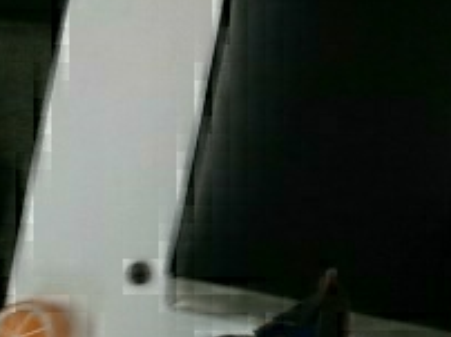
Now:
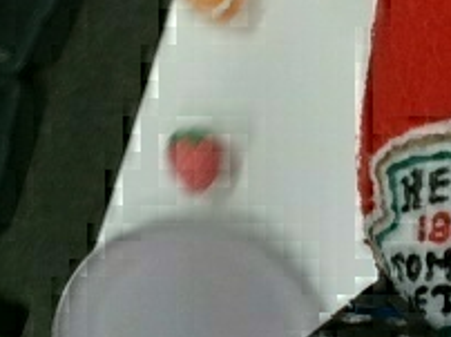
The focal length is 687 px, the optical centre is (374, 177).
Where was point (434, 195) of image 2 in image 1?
moved
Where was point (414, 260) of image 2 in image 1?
moved
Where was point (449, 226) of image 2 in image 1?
moved
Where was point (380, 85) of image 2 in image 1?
moved
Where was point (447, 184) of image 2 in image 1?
moved
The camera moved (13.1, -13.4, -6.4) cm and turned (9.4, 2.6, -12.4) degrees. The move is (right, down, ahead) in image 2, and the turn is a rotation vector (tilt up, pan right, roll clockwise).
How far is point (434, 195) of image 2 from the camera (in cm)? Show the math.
Match in image 1: it moved, so can't triangulate
Depth ≈ 14.1 cm
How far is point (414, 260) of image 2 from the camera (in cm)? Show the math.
Match in image 1: it moved, so can't triangulate
Depth ≈ 14.2 cm
